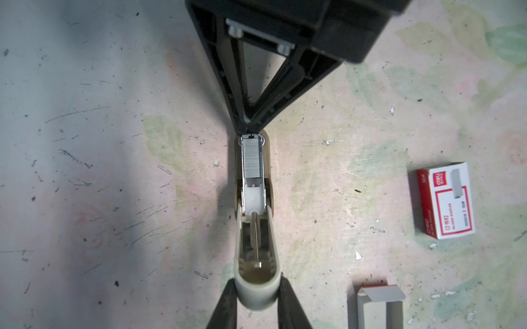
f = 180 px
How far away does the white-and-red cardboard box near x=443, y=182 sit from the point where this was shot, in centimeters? 14.0
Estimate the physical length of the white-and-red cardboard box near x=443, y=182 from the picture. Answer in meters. 0.051
